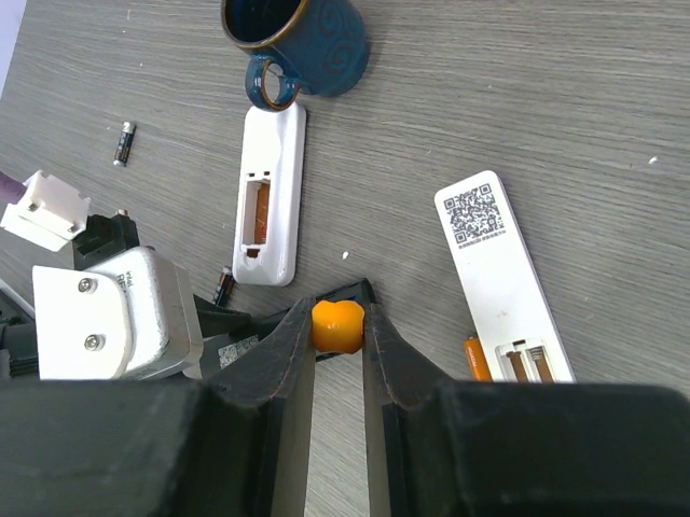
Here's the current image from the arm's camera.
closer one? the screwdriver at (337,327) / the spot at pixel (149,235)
That's the screwdriver at (337,327).
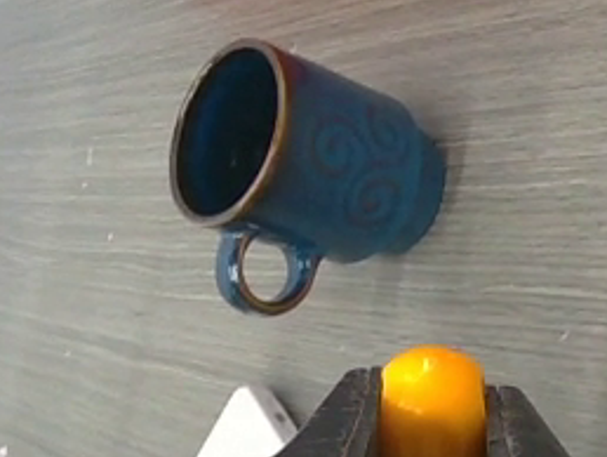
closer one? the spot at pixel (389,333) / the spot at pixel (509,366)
That's the spot at pixel (509,366).
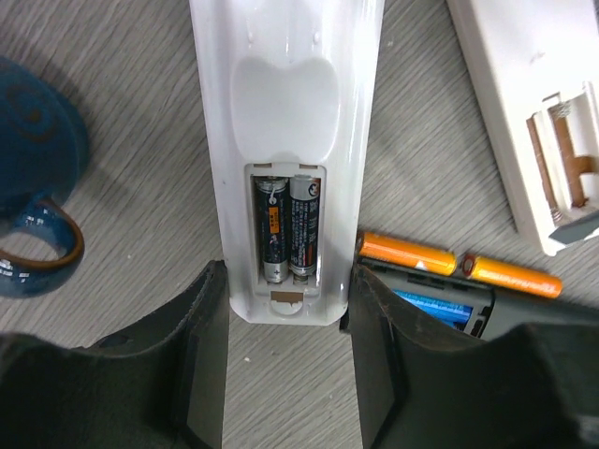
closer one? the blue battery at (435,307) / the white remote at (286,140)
That's the white remote.
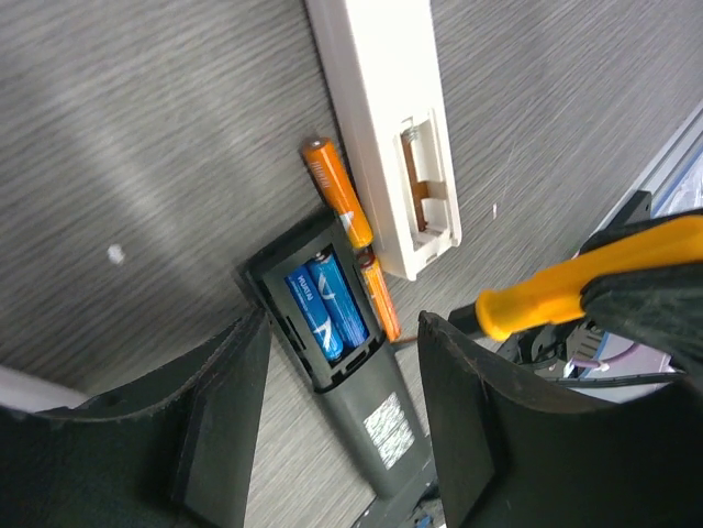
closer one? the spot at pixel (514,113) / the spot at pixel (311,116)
That's the spot at pixel (311,116).
